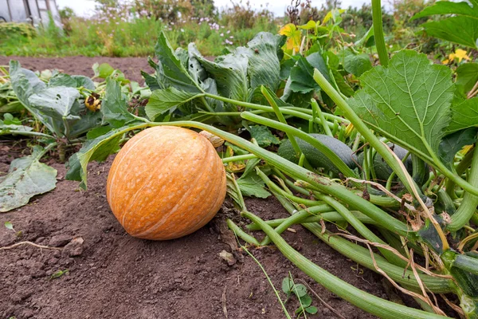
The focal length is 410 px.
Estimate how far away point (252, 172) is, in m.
0.994
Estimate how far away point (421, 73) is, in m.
0.626
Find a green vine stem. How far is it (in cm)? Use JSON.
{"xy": [306, 177], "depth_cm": 72.2}
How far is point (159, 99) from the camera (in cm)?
92.7
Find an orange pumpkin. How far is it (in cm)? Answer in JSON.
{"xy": [165, 183], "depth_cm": 76.6}
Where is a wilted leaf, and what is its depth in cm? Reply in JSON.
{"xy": [97, 149], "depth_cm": 87.3}
